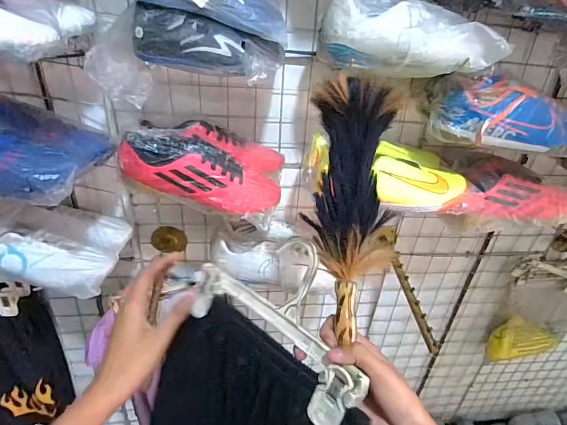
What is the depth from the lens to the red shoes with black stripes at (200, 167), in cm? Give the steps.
Edges: (121, 138), (281, 190)
Physical size parallel to the image plane ≈ 27.6 cm
Apparent size = √((281 - 121)² + (190 - 138)²) = 168 px
Focal length ≈ 380 px
Distance from the camera = focal length · physical size / apparent size = 380 · 27.6 / 168 = 62.4 cm
